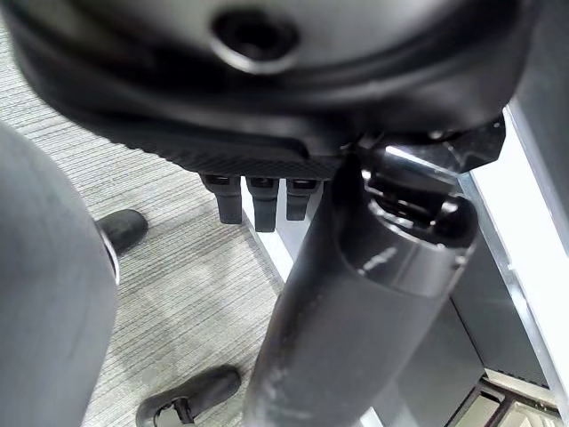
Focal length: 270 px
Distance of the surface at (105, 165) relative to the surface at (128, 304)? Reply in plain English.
Going straight from the surface at (128, 304) to the surface at (105, 165) covers 0.274 metres.
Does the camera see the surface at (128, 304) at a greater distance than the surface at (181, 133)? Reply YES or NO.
YES.
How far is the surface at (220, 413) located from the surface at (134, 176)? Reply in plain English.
The surface at (220, 413) and the surface at (134, 176) sit about 0.524 metres from each other.
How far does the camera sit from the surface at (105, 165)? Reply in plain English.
In camera coordinates, the surface at (105, 165) has a depth of 0.525 metres.
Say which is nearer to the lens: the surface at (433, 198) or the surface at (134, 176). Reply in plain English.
Between the surface at (433, 198) and the surface at (134, 176), the one closer to the camera is the surface at (433, 198).
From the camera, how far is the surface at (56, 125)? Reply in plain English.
In camera coordinates, the surface at (56, 125) has a depth of 0.503 metres.
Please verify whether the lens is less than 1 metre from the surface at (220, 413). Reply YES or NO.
YES.
